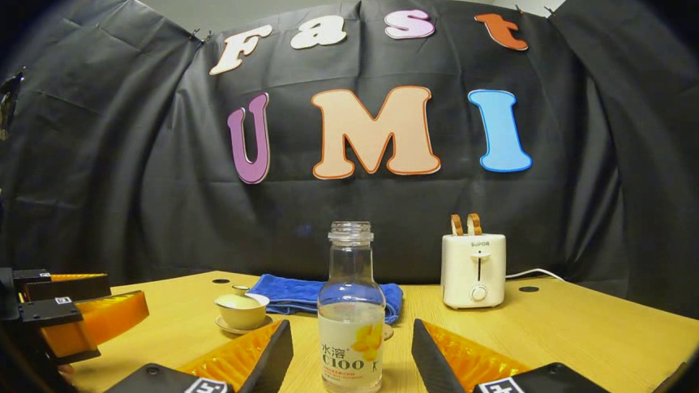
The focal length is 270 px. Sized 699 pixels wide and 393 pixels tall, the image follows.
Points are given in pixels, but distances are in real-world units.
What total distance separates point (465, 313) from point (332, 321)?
360mm

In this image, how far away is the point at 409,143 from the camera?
2.338ft

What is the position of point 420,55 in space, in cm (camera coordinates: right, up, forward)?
(24.4, 57.2, 76.4)

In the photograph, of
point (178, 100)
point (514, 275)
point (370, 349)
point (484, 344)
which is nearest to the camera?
point (370, 349)

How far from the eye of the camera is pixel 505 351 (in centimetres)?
23.0

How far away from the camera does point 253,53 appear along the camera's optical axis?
982 millimetres

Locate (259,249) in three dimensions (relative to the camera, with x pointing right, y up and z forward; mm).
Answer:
(-310, -201, 827)

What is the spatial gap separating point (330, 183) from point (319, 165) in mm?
71

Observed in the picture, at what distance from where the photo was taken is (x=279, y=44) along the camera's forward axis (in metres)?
0.952

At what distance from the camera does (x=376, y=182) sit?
2.408 ft

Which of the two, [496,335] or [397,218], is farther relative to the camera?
[397,218]

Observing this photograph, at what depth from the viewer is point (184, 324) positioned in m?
0.327

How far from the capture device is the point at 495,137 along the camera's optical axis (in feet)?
2.149

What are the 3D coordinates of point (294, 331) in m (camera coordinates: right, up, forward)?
(-0.092, -0.249, 0.365)

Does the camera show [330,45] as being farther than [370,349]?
Yes

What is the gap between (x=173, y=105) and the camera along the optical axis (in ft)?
3.094

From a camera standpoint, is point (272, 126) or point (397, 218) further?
point (272, 126)

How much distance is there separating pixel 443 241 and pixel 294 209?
459mm

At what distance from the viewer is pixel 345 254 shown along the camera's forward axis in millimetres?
205

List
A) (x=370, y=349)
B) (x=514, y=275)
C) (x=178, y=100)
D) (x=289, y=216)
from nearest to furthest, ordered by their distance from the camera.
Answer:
(x=370, y=349), (x=514, y=275), (x=289, y=216), (x=178, y=100)

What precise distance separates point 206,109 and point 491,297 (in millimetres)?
1260

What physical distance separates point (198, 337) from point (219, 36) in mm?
1665

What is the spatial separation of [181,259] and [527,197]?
1.286 metres
